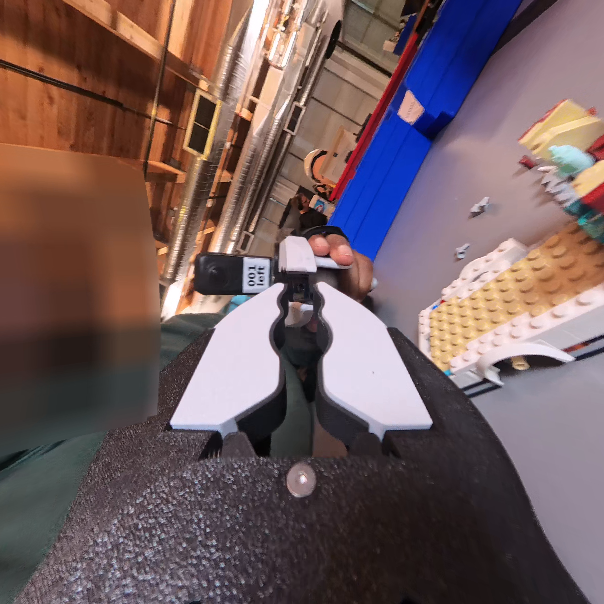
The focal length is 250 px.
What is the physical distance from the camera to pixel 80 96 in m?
2.40

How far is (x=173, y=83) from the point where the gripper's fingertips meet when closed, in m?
4.55

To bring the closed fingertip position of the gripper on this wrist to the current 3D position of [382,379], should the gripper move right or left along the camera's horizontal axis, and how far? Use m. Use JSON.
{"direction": "right", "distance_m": 0.024}

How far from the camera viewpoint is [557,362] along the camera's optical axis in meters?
0.11

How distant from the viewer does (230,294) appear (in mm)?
275

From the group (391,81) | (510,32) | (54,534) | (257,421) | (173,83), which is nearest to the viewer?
(257,421)

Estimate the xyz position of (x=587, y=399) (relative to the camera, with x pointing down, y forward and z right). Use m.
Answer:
(0.036, 0.093, 0.105)

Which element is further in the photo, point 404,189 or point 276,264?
point 404,189

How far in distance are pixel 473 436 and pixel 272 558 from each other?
0.05 meters

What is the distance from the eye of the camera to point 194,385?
0.239 ft

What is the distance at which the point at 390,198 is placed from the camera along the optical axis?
463 millimetres

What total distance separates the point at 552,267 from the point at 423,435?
10.3 cm

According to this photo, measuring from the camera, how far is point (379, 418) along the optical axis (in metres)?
0.06

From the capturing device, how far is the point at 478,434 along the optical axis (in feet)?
0.20

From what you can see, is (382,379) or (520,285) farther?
(520,285)

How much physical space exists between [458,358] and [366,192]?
1.292ft

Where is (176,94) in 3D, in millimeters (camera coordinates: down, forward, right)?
(-2808, 3430, -1693)

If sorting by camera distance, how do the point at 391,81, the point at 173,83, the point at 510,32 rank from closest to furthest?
the point at 510,32 → the point at 391,81 → the point at 173,83

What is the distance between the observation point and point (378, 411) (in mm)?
66

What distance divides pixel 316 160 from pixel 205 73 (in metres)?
3.35

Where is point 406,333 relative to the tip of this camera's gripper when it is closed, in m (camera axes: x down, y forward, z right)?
(0.037, 0.088, 0.096)

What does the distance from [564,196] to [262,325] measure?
124 millimetres

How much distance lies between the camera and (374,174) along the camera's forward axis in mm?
453

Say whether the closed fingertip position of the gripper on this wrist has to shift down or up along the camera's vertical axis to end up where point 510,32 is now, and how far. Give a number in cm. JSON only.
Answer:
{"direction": "up", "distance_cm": 38.7}

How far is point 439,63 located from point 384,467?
57.2cm

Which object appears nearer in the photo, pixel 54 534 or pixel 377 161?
pixel 54 534

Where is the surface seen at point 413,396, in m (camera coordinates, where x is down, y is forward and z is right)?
(0.026, 0.070, 0.031)
